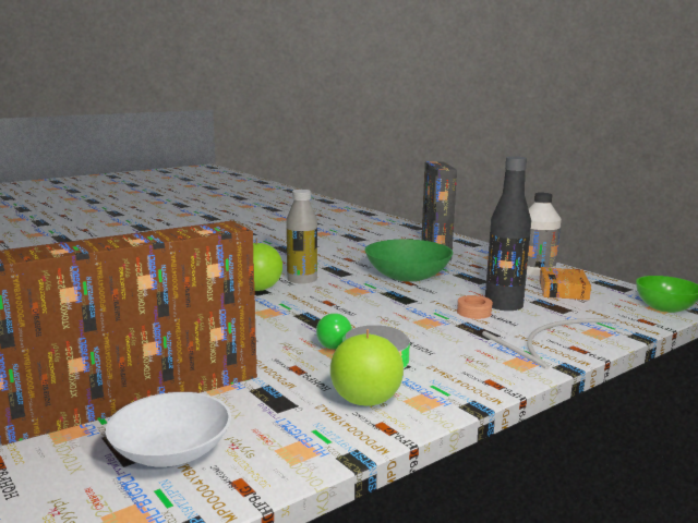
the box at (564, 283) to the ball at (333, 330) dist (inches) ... 17.0
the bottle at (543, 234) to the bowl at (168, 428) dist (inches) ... 29.7
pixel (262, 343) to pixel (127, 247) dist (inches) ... 10.9
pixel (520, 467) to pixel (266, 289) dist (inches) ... 51.8
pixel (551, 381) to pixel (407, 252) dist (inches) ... 19.2
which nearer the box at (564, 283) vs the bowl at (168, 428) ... bowl
